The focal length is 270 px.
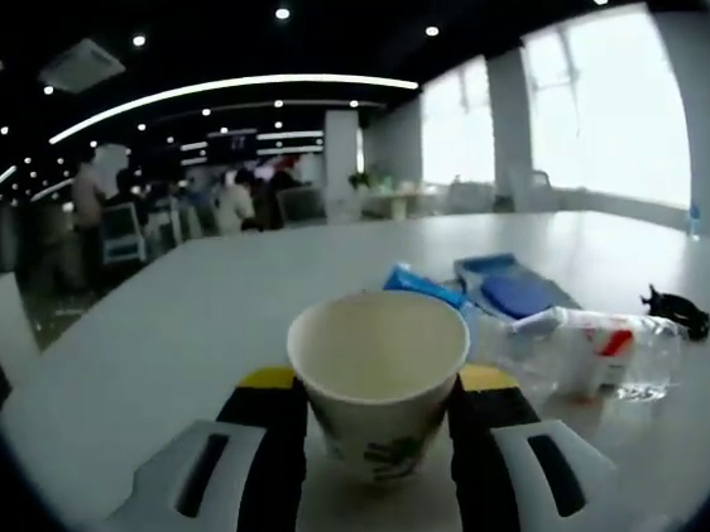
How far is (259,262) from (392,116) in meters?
5.520

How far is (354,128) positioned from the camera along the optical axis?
205.90 inches

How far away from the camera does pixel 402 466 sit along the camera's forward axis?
8.9 cm

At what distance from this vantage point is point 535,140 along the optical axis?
2094 mm

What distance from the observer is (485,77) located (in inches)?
98.33

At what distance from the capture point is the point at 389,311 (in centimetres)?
12.2

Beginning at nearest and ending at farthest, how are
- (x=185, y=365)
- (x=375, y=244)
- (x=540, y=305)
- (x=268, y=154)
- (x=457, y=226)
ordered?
(x=185, y=365) < (x=540, y=305) < (x=375, y=244) < (x=457, y=226) < (x=268, y=154)

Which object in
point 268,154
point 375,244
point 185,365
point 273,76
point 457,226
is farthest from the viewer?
point 268,154

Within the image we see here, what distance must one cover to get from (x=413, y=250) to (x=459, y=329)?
0.434 m

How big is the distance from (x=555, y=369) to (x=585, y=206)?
2.439m

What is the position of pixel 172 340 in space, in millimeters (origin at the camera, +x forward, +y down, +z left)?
(222, 79, 189)

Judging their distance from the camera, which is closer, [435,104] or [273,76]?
[273,76]

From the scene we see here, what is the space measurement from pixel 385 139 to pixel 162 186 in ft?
14.801

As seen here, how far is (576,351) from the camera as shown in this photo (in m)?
0.108

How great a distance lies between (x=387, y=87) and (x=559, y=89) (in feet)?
11.719

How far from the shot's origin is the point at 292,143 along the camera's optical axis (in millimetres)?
5369

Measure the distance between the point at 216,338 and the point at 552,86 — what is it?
309.7 centimetres

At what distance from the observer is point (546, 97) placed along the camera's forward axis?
1.776 metres

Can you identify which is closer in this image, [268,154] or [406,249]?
[406,249]

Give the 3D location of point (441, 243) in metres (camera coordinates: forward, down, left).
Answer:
(0.573, -0.050, -0.192)

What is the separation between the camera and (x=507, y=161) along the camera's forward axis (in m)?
2.538

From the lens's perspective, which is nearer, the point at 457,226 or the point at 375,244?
the point at 375,244

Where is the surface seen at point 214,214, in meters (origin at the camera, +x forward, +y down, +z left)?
(1.884, -0.391, 1.119)
